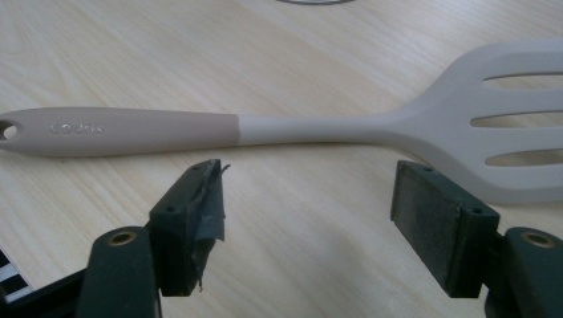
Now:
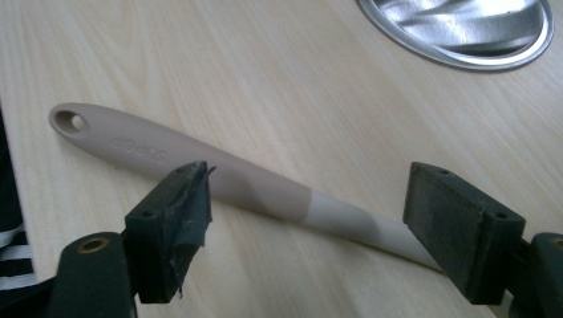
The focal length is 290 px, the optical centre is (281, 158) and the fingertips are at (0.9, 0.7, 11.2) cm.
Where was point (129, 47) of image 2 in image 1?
[38, 65]
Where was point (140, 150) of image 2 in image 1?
[78, 130]
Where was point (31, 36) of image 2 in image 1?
out of view
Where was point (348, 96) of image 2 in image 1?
[248, 47]
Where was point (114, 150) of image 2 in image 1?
[54, 140]
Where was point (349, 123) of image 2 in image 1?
[256, 66]
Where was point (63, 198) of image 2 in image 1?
[19, 201]
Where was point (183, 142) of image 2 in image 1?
[111, 113]
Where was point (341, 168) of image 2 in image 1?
[262, 100]
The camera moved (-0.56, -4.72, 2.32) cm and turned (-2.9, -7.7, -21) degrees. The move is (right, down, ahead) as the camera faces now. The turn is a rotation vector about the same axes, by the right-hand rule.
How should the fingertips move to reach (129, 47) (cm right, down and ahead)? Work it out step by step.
Same point in image 1: (38, 65)
Lens distortion: small
With the camera's turn undone = (38, 65) rotated by (2.9, 7.7, 21) degrees = (139, -12)
Parallax in y = -12 − 47 = -59 px
Pixels from centre = -12 − 158 = -170 px
Depth = (focal length × move down − pixels from centre × move ahead) ÷ parallax = (290 × (-4.72) − (-170) × 2.32) ÷ (-59) = (-1368.8 − (-394.4)) ÷ (-59) = -974.4 ÷ (-59) = 16.5 cm
Right of the camera = (x − centre x) × depth ÷ focal length = (129 − 281) × 16.5 ÷ 290 = -8.6 cm
Down from the camera = (y − centre y) × depth ÷ focal length = (47 − 158) × 16.5 ÷ 290 = -6.3 cm
From the fingertips = (right, down, depth) − fingertips = (-8.6, -6.3, 16.5) − (0.9, 0.7, 11.2) = (-9.5, -7.0, 5.3) cm
Between the fingers? no
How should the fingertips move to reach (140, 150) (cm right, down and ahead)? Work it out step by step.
Same point in image 1: (78, 130)
Lens distortion: small
With the camera's turn undone = (78, 130) rotated by (2.9, 7.7, 21) degrees = (153, 58)
Parallax in y = 58 − 150 = -92 px
Pixels from centre = 58 − 158 = -100 px
Depth = (focal length × move down − pixels from centre × move ahead) ÷ parallax = (290 × (-4.72) − (-100) × 2.32) ÷ (-92) = (-1368.8 − (-232)) ÷ (-92) = -1136.8 ÷ (-92) = 12.4 cm
Right of the camera = (x − centre x) × depth ÷ focal length = (140 − 281) × 12.4 ÷ 290 = -6.0 cm
Down from the camera = (y − centre y) × depth ÷ focal length = (150 − 158) × 12.4 ÷ 290 = -0.3 cm
From the fingertips = (right, down, depth) − fingertips = (-6.0, -0.3, 12.4) − (0.9, 0.7, 11.2) = (-6.9, -1.0, 1.2) cm
Between the fingers? no
